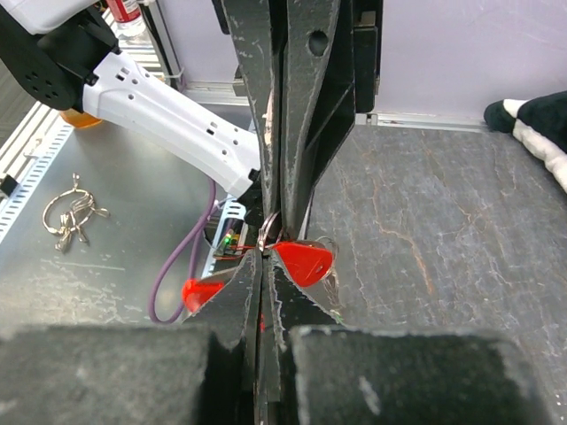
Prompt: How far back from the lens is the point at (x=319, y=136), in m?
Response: 0.189 m

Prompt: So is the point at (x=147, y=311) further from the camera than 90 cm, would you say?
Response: Nope

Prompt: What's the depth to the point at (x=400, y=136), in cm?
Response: 63.4 cm

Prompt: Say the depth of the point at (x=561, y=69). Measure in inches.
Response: 23.8 in

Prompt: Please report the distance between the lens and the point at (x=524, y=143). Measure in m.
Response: 0.585 m

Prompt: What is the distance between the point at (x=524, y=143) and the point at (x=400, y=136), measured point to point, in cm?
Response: 17.9 cm

